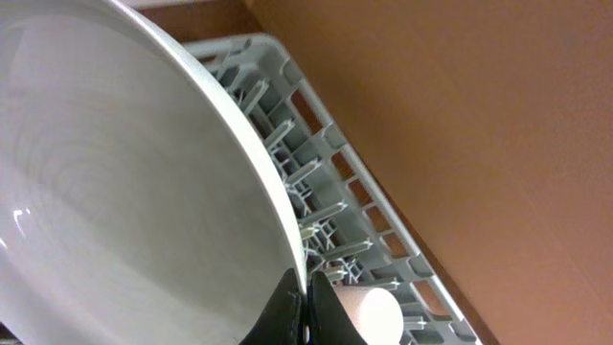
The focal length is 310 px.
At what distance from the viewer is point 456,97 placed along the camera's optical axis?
41.7 centimetres

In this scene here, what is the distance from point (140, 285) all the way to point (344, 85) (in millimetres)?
444

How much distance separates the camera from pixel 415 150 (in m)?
0.487

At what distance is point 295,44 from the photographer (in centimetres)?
52.7

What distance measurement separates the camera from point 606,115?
1.104 feet

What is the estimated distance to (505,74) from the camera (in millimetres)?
373

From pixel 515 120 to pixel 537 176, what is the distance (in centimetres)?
8.2

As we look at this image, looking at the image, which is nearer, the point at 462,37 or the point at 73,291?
the point at 73,291

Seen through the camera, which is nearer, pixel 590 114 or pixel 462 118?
pixel 590 114

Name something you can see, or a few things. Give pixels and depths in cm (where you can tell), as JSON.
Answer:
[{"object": "pale grey-green plate", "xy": [125, 192]}, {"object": "pink cup", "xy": [369, 311], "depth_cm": 29.1}, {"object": "grey dishwasher rack", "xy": [326, 144], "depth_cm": 39.9}]

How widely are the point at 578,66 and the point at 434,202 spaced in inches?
9.99

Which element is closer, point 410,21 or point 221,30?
point 410,21

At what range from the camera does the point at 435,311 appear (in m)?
0.398

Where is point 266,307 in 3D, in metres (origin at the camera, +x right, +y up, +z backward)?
(-0.008, -0.030, -0.069)

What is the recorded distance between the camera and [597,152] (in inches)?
13.96

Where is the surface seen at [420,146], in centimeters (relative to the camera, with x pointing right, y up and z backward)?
(18.1, 3.9, -47.9)

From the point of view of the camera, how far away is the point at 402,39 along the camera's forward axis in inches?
16.70

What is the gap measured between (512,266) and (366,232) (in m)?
0.265
